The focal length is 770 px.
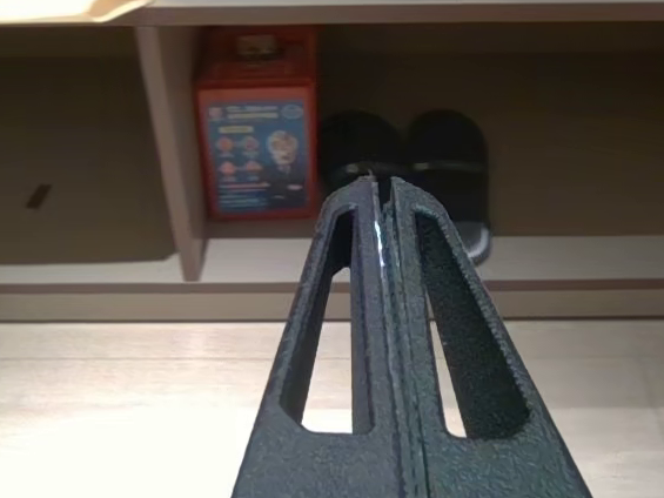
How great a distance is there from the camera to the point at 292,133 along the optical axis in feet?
2.897

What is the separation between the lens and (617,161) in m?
1.058

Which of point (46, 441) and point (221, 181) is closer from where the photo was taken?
point (46, 441)

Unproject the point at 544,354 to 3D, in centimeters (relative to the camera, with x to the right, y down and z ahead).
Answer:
(25.5, 12.5, 92.3)

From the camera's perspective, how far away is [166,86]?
71.0 cm

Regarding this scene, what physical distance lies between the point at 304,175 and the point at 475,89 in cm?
38.7

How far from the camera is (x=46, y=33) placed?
1.207 m

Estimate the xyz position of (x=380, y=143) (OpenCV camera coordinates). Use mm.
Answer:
(65, -141, 1022)

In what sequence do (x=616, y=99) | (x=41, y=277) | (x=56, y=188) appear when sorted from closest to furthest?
(x=41, y=277) < (x=56, y=188) < (x=616, y=99)

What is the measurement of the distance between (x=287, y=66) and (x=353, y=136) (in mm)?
183

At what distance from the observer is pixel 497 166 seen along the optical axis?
1.051 m

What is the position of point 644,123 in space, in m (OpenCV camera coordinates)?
(0.456, -0.183, 1.117)

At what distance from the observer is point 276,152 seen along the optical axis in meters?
0.899

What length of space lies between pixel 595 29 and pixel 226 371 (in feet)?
2.645

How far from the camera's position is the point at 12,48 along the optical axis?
4.030ft

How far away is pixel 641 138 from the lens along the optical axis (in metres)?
1.091

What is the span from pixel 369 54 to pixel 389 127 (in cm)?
22.6

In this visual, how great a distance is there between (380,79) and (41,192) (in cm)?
53.2

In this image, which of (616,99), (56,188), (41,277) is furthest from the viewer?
(616,99)

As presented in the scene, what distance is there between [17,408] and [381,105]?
0.650 meters

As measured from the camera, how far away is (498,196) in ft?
3.312

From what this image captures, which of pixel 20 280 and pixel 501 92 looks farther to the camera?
pixel 501 92

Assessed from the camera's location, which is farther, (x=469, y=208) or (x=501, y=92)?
(x=501, y=92)
